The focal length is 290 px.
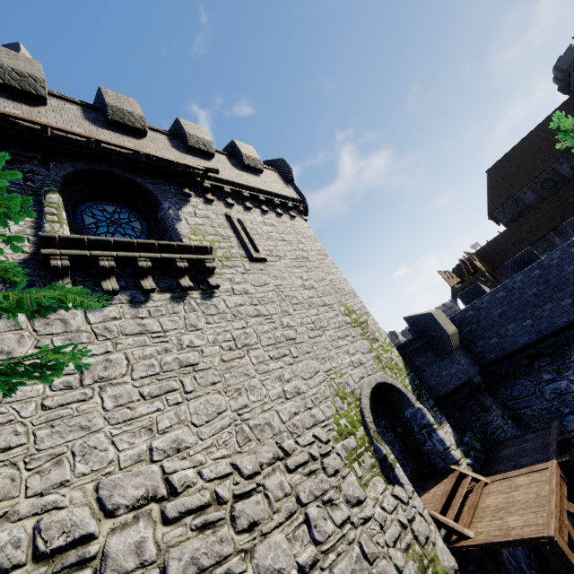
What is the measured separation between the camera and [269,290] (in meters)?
10.2

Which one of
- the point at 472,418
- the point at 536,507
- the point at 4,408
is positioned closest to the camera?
the point at 4,408

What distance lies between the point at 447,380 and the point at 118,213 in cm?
1435

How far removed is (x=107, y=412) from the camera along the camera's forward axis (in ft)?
17.2

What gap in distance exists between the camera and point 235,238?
36.3 ft

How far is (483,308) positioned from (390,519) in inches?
410

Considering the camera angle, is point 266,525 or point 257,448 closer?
point 266,525

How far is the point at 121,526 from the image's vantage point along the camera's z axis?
4062 mm

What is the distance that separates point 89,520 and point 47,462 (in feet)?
4.00

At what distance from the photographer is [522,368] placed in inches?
505

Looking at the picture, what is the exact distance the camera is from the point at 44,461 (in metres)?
4.41

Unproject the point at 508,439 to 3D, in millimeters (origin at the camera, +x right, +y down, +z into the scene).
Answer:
(8532, 5878, 11031)

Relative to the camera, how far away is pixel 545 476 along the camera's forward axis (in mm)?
7762

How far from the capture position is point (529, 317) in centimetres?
1220

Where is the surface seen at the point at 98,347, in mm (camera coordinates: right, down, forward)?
(-3852, 1235, 5855)

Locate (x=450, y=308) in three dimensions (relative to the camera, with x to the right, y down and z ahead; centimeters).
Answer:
(3978, 534, 6975)

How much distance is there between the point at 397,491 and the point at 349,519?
2.05 metres

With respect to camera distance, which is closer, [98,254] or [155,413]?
[155,413]

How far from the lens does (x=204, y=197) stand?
38.1 feet

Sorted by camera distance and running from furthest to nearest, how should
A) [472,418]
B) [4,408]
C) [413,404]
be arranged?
1. [472,418]
2. [413,404]
3. [4,408]

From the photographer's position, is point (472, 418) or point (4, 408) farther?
point (472, 418)

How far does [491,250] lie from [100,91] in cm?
3953

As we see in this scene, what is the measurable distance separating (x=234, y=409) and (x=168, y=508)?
2381 millimetres
